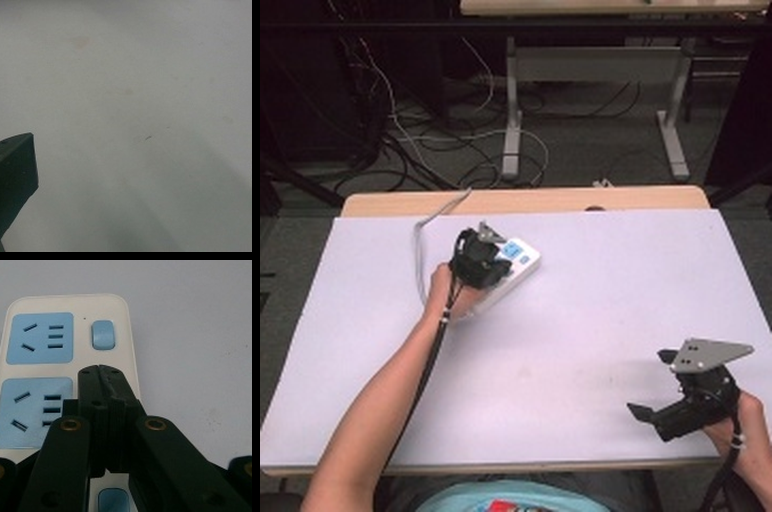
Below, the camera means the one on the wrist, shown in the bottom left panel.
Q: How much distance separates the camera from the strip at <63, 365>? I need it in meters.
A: 0.120
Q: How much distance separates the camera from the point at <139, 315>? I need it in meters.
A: 0.179
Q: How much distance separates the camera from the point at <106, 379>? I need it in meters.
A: 0.092
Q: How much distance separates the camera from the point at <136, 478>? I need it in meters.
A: 0.078
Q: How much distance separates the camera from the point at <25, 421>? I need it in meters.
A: 0.104
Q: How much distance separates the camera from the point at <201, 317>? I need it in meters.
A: 0.182
